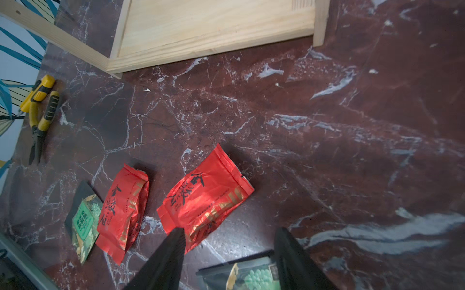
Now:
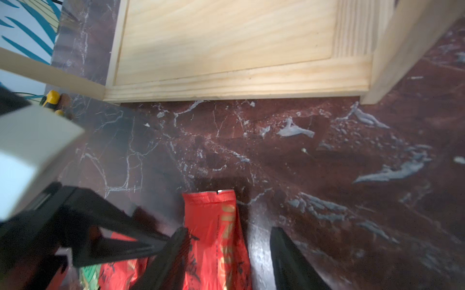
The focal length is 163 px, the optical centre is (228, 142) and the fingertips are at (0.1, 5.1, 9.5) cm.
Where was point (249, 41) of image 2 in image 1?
[235, 8]
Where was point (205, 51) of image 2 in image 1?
[201, 19]
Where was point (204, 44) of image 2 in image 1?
[201, 15]
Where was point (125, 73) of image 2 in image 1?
[129, 46]
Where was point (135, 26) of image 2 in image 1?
[139, 9]
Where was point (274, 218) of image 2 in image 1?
[256, 137]
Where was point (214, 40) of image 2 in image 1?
[209, 10]
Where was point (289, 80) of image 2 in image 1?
[264, 28]
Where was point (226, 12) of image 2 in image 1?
out of view
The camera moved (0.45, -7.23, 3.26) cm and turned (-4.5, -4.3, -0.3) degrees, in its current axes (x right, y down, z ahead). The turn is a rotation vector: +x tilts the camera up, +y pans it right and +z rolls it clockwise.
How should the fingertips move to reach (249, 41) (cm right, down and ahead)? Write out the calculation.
In image 1: (235, 8)
Lens distortion: small, but non-square pixels can throw off triangulation
Depth ≈ 13.1 cm
Right of the camera ≈ 1.7 cm
Down from the camera ≈ -7.6 cm
Offset = (right, down, depth) - fingertips = (1.7, -7.6, 13.1) - (0.1, 5.1, 9.5) = (1.6, -12.7, 3.6) cm
Is that point where the fingertips would close? no
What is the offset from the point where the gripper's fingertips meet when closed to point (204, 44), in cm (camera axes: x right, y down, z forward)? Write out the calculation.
In image 1: (201, 15)
Lens distortion: small, but non-square pixels can throw off triangulation
Depth ≈ 15.4 cm
Right of the camera ≈ -2.3 cm
Down from the camera ≈ -8.7 cm
Offset = (right, down, depth) - fingertips = (-2.3, -8.7, 15.4) - (0.1, 5.1, 9.5) = (-2.4, -13.8, 5.9) cm
Is that point where the fingertips would close? no
